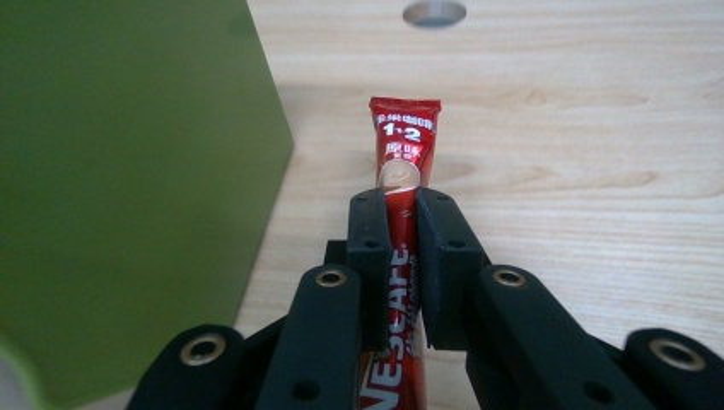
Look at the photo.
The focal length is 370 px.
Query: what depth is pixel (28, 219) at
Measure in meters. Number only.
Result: 0.071
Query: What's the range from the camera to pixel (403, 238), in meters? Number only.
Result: 0.097
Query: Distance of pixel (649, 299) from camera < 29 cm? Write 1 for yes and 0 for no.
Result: 1
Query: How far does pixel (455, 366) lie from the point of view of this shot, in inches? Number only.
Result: 5.3
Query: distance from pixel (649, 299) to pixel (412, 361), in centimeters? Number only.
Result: 11.7
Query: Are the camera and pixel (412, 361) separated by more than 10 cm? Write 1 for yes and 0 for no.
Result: 0
